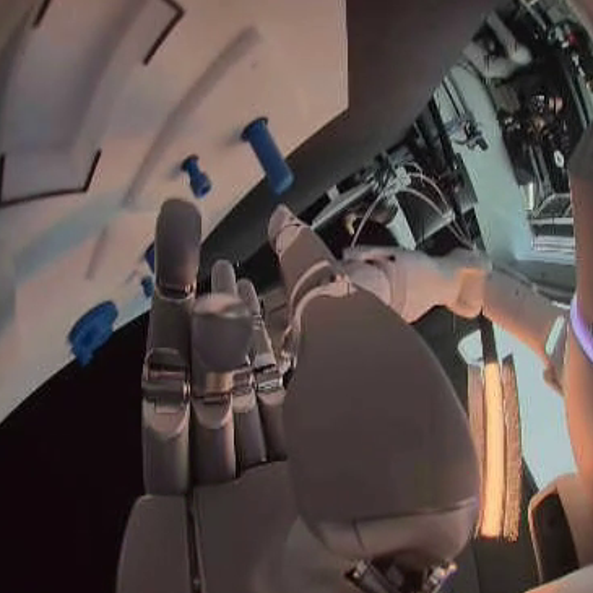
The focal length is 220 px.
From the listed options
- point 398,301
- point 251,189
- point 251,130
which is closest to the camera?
point 251,130

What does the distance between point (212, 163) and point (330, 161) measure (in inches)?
11.35

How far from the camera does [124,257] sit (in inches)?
6.00

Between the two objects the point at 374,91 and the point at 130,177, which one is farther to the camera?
the point at 374,91

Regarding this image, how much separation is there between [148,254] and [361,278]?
25.2cm

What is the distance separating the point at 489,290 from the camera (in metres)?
0.358

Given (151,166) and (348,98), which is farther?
(348,98)

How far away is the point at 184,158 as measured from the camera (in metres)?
0.118

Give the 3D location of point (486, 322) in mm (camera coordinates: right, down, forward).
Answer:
(519, 41, 457)

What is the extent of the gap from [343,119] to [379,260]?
17.2 centimetres

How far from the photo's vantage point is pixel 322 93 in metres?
0.156

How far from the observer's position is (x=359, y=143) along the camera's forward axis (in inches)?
14.71

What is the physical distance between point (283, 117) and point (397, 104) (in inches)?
9.30

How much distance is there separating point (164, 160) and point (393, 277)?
32.0cm

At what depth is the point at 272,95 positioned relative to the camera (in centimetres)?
12.2

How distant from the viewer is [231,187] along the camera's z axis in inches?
8.18

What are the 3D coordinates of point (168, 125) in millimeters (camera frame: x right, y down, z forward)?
(-64, -71, 89)

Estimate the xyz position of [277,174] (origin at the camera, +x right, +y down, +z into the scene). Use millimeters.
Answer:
(-12, -61, 129)

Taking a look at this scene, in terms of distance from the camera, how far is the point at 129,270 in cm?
17.5

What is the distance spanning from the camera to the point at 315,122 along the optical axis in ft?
0.660

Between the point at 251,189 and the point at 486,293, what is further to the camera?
the point at 486,293

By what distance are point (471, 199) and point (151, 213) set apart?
1.528 metres

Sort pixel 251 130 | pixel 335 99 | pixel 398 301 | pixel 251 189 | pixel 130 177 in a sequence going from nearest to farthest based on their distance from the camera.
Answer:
pixel 130 177 → pixel 251 130 → pixel 335 99 → pixel 251 189 → pixel 398 301
